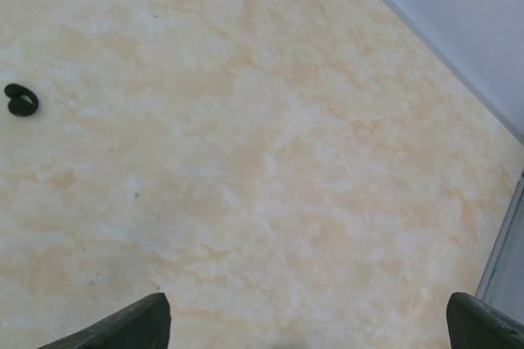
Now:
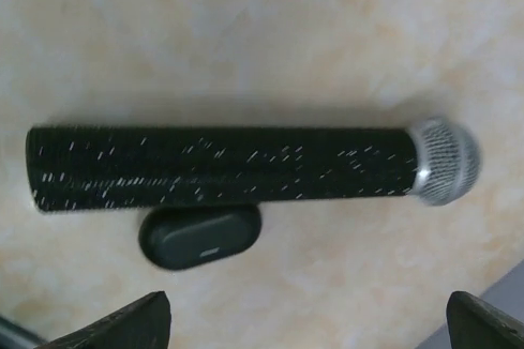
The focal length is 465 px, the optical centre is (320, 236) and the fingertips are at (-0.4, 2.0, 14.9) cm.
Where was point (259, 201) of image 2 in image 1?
out of view
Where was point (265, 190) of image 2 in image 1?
out of view
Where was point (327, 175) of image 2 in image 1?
out of view
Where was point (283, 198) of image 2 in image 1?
out of view
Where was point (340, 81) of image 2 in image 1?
out of view
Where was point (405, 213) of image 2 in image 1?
out of view
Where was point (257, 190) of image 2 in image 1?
out of view
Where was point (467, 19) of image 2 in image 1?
[282, 297]
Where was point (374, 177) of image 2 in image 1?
out of view
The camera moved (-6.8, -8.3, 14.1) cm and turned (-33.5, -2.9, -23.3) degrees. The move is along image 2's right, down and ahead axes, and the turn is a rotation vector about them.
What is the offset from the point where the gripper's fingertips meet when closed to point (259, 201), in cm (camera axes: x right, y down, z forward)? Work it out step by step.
Match in image 1: out of view, so can't triangulate
Depth by eye ≈ 23.3 cm
Right of the camera = (x − centre x) × depth ÷ focal length = (259 − 320) × 23.3 ÷ 465 = -3.1 cm
Down from the camera = (y − centre y) × depth ÷ focal length = (201 − 236) × 23.3 ÷ 465 = -1.8 cm
From the fingertips = (right, down, depth) − fingertips = (-3.1, -1.8, 23.3) − (-0.4, 2.0, 14.9) = (-2.7, -3.8, 8.4) cm
Would closing now pinch that exact spot? no
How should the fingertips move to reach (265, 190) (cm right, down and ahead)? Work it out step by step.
Match in image 1: out of view, so can't triangulate
Depth by eye ≈ 22.8 cm
Right of the camera = (x − centre x) × depth ÷ focal length = (265 − 320) × 22.8 ÷ 465 = -2.7 cm
Down from the camera = (y − centre y) × depth ÷ focal length = (190 − 236) × 22.8 ÷ 465 = -2.3 cm
From the fingertips = (right, down, depth) − fingertips = (-2.7, -2.3, 22.8) − (-0.4, 2.0, 14.9) = (-2.3, -4.3, 7.9) cm
Would closing now pinch that exact spot? no
